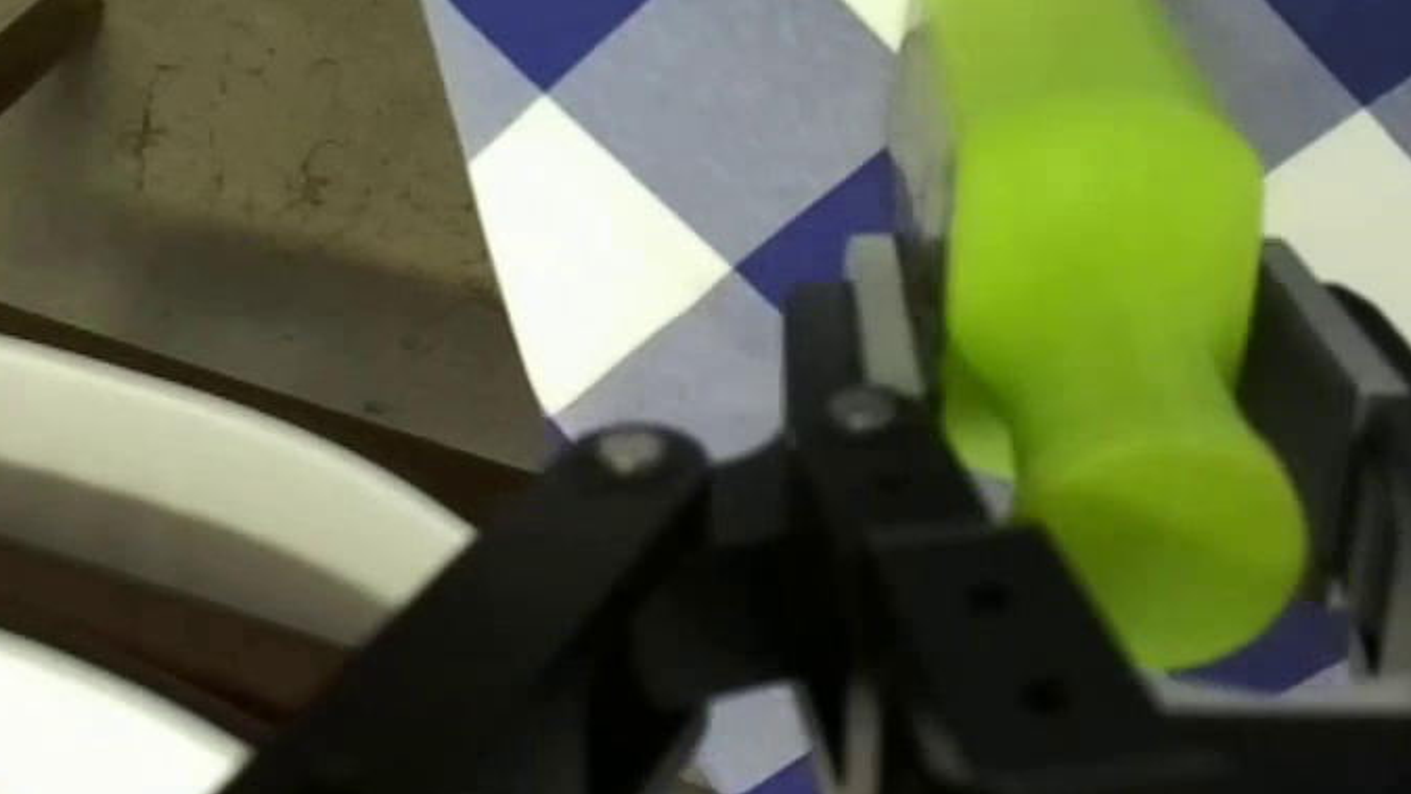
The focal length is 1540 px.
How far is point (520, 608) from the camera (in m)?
0.10
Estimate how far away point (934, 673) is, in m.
0.09
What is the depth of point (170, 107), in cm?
106.1
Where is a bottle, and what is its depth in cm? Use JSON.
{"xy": [1104, 229], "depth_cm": 14.4}
